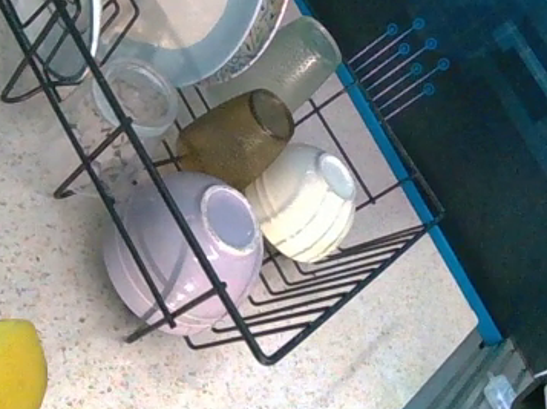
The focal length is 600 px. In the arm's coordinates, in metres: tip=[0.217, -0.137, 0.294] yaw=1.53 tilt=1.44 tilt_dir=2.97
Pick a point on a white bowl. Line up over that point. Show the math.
White bowl: at (304, 198)
Spot straight below the gripper: below the image
Error right in the image ≈ 0.176 m
Error up in the image ≈ 0.320 m
Image right, in the arm's axes = (cos(yaw), sin(yaw)) = (cos(1.53), sin(1.53)) = (0.041, 0.999)
Image up, in the arm's axes = (-sin(yaw), cos(yaw)) = (-0.999, 0.041)
Move = error right × image right + error up × image up = 0.176 × (0.041, 0.999) + 0.320 × (-0.999, 0.041) = (-0.312, 0.189) m
Goal = tip + move = (0.217, -0.137) + (-0.312, 0.189) = (-0.095, 0.052) m
Length of the move = √((-0.312)² + 0.189²) = 0.365 m
Lined up before moving (within 0.02 m)? 0.365 ≥ 0.02, so no
